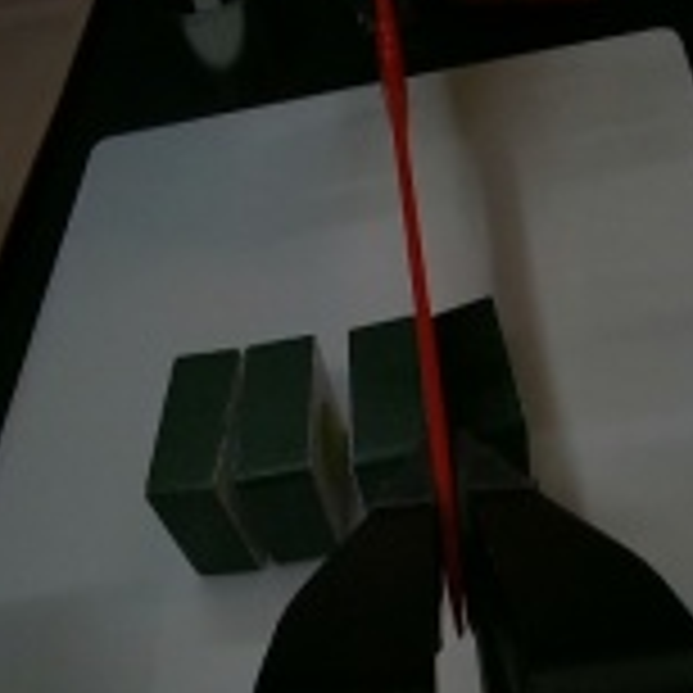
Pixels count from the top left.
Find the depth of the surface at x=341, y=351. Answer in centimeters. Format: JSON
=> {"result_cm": 24.0}
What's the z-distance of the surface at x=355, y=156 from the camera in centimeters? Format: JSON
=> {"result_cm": 29.1}
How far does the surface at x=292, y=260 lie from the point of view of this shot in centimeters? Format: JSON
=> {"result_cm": 26.9}
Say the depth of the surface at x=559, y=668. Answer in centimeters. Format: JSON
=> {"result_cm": 7.1}
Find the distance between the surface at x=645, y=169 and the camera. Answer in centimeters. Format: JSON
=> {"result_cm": 24.7}
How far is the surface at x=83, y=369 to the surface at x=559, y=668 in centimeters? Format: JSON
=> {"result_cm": 22.9}
